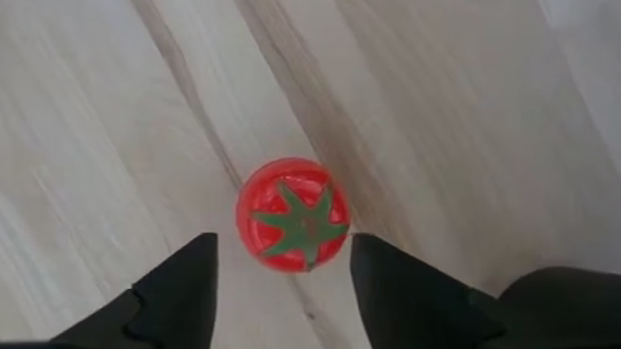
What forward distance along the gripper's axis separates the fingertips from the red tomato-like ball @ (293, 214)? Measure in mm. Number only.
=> 81
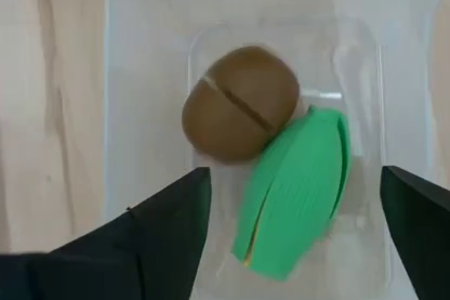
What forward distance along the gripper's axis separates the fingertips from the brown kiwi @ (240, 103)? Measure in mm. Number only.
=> 74
